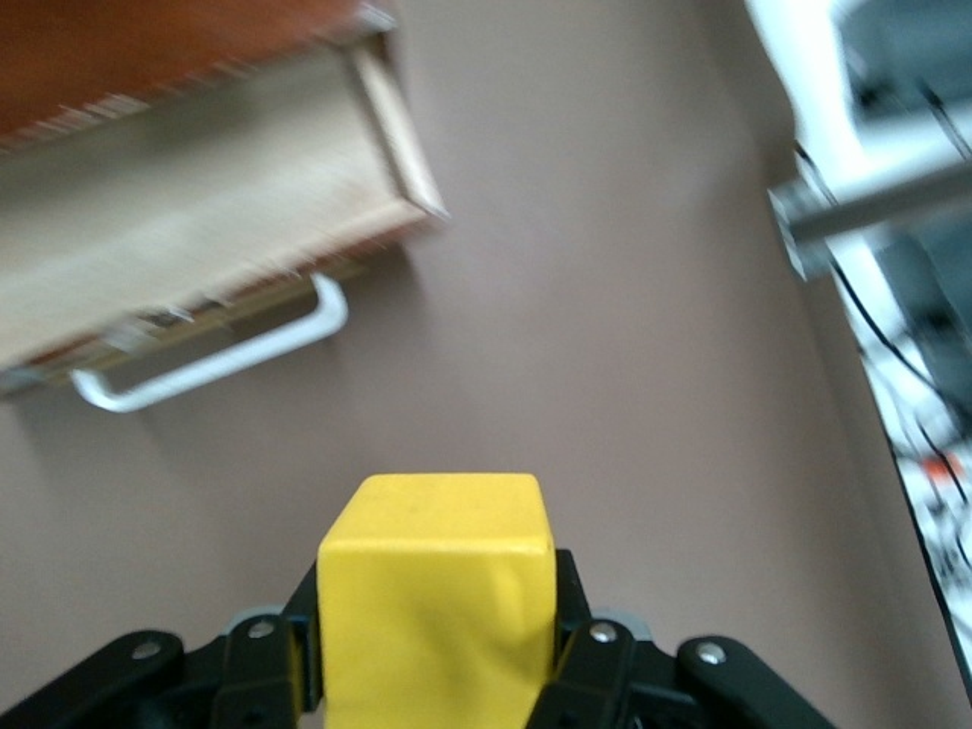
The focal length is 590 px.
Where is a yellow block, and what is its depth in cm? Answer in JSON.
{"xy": [436, 562], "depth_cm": 12.2}
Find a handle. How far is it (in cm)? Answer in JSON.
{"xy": [328, 318], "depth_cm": 37.6}
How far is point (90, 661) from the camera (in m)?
0.105
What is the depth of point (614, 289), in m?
0.551
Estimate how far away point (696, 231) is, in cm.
55.8
